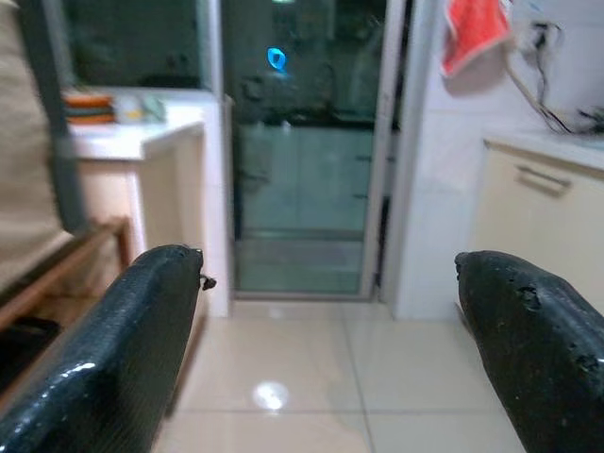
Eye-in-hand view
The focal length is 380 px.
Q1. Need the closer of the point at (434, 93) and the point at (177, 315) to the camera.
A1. the point at (177, 315)

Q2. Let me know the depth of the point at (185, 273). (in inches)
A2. ~3.5 in

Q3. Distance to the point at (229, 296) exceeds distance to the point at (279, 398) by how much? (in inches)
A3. ~13.8 in

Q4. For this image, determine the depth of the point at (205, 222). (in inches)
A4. ~51.3 in

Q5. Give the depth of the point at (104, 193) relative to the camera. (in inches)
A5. ~31.7 in

